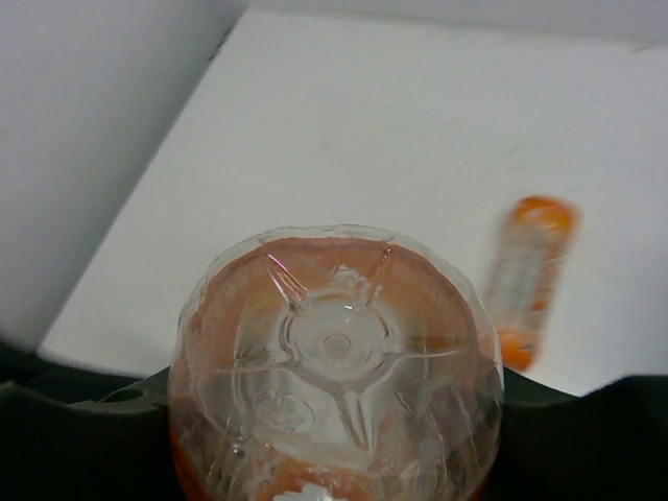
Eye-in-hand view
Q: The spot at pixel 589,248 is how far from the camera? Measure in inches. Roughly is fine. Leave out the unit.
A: 18
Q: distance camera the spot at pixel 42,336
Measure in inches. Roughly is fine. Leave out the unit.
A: 28
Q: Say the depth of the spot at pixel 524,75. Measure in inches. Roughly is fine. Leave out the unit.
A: 21
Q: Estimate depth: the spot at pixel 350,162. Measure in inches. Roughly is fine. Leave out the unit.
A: 23
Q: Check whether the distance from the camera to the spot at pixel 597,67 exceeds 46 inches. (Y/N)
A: N
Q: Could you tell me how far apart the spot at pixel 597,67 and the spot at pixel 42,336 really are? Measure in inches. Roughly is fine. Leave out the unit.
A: 37
